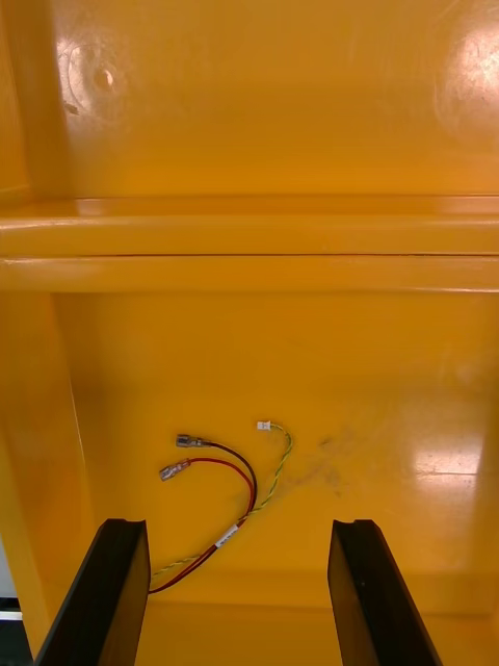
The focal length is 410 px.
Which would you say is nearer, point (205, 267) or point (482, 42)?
point (205, 267)

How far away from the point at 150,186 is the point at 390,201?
122mm

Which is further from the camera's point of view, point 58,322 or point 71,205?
point 58,322

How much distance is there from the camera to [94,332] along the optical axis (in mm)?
243

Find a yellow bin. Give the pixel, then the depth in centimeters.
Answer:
(250, 126), 20.2 centimeters

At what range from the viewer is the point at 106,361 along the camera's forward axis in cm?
24.9

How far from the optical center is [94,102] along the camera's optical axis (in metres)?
0.201

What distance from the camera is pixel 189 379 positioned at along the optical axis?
251 millimetres

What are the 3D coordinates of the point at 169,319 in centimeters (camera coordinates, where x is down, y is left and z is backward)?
(-0.7, 4.1, -23.8)

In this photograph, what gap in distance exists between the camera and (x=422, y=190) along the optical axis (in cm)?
21.0

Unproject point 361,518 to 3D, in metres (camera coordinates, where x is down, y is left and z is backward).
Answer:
(0.130, -0.084, -0.284)

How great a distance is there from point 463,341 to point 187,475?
0.630 ft

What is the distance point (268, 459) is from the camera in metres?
0.269

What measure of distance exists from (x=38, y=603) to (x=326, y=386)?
0.687 feet

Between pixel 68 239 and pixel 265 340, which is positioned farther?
pixel 265 340

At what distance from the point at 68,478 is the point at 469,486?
26.4cm

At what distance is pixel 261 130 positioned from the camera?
203mm

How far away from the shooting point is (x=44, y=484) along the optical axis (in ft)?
0.756
